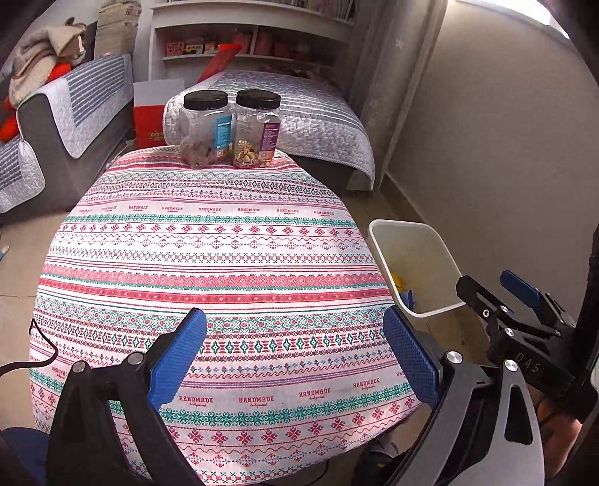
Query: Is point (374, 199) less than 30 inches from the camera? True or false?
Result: false
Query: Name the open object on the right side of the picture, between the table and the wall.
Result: A white plastic bin
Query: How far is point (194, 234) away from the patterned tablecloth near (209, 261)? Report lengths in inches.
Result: 2.3 inches
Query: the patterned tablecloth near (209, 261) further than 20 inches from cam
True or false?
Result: false
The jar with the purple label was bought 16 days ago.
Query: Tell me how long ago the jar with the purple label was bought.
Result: 16 days ago
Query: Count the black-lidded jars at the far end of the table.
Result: Two jars
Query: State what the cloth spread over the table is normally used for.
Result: It is used to cover and protect a table or decorate it.
